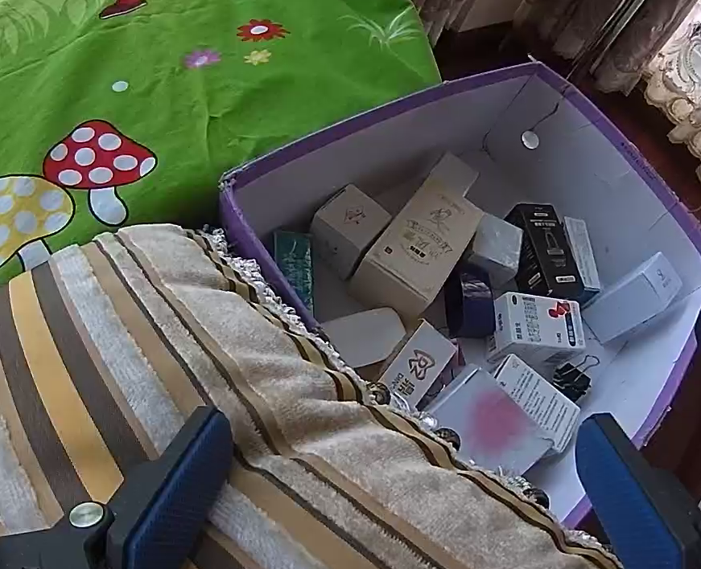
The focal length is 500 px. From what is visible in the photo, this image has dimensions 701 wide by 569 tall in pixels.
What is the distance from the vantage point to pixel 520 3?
4.570 ft

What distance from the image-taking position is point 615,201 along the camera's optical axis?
0.383m

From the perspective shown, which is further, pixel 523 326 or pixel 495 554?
pixel 523 326

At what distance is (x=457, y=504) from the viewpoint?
106 mm

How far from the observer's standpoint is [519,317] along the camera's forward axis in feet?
1.099

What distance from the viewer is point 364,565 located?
0.088m

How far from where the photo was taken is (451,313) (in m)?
0.354

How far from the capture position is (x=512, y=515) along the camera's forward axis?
10.8cm

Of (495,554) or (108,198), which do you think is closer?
(495,554)

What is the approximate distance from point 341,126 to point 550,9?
5.028 feet

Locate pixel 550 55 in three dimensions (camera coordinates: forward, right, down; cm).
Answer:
(147.9, 67.3, -79.3)

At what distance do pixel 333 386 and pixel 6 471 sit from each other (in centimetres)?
9.4

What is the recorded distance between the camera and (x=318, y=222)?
1.076ft

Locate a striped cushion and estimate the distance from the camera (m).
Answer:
(105,367), 0.119 m

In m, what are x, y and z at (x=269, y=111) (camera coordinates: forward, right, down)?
(0.276, -0.049, -0.101)

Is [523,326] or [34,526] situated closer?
[34,526]

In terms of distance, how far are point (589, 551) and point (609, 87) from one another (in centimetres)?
170.1

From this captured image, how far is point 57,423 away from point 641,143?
6.016ft
